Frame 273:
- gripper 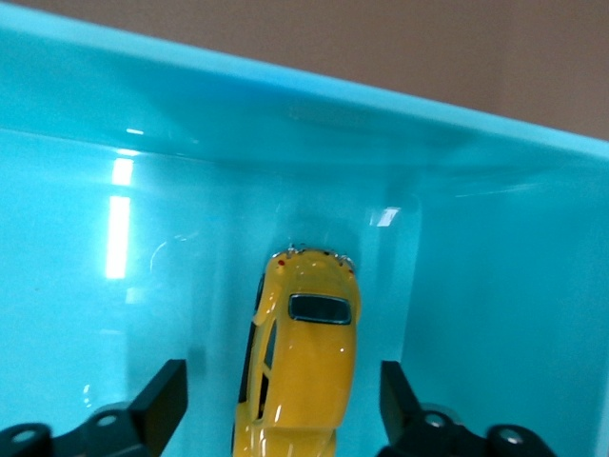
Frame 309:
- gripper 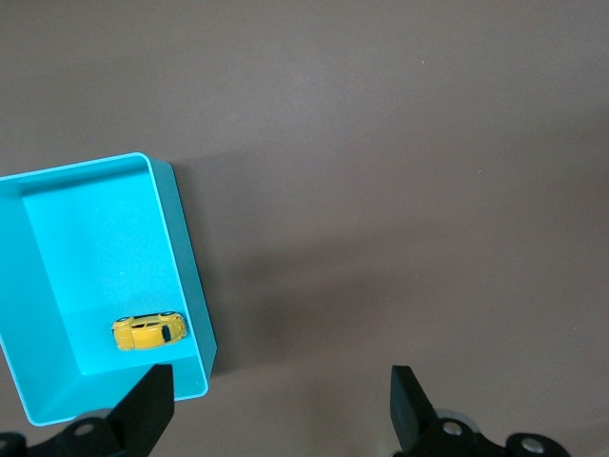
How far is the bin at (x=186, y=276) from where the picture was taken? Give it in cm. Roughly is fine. 49cm
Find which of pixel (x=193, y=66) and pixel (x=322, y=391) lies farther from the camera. Pixel (x=322, y=391)
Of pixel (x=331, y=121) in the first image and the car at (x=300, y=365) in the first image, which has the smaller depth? Pixel (x=331, y=121) in the first image
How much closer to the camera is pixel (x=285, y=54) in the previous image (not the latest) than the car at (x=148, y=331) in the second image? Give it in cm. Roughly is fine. 36cm
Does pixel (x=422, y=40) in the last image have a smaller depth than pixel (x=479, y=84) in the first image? No
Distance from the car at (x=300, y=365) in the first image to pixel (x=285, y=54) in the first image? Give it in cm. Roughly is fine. 14cm
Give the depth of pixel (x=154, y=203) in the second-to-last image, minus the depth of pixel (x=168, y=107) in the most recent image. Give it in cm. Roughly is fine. -35cm
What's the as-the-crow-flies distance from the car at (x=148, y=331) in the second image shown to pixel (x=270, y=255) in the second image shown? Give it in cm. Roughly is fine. 21cm
